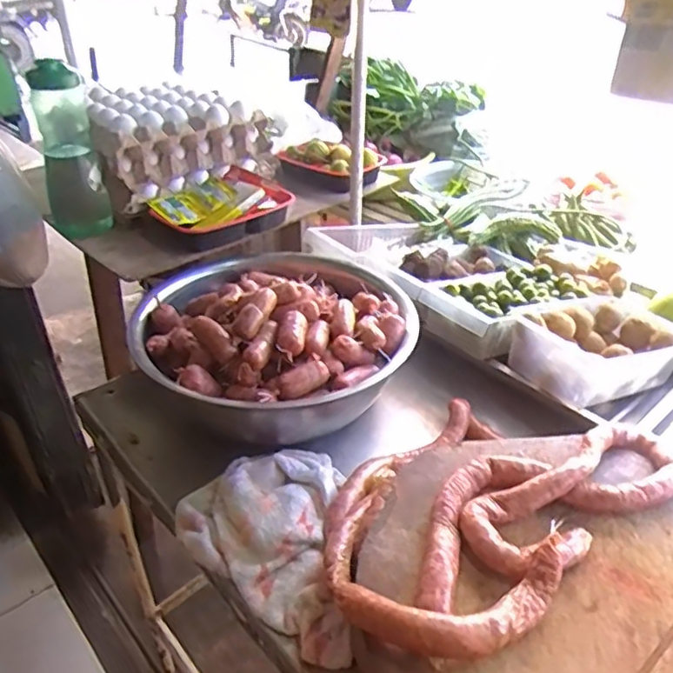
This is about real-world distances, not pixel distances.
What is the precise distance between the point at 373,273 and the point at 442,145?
28.15 inches

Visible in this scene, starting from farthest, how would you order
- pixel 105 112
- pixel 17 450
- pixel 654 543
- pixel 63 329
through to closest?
pixel 63 329
pixel 17 450
pixel 105 112
pixel 654 543

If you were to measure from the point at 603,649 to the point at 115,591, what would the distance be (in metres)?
1.197

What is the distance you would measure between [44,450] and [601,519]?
129.3 centimetres

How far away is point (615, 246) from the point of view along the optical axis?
1.131 m

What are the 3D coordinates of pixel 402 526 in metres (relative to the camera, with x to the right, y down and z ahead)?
(0.061, 0.177, 0.563)

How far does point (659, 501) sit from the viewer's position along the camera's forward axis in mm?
573

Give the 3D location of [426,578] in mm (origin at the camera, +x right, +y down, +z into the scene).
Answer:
(73, 197, 491)

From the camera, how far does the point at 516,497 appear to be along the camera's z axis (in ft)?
1.857

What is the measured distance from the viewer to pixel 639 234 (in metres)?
1.194

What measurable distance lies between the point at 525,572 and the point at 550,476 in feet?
0.343

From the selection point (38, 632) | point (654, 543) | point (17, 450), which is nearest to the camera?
point (654, 543)

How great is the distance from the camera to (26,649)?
4.100ft

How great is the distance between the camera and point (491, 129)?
1.470 m

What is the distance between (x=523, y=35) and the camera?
1.690 metres

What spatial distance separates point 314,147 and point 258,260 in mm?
301

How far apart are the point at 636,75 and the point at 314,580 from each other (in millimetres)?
632

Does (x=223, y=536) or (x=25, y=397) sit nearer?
(x=223, y=536)

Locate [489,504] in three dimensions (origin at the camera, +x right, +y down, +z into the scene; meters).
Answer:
(0.142, 0.156, 0.560)

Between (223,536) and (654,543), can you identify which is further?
(223,536)

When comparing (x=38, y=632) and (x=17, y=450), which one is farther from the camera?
(x=17, y=450)

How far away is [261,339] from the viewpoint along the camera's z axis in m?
0.729

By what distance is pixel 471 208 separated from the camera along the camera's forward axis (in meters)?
1.179
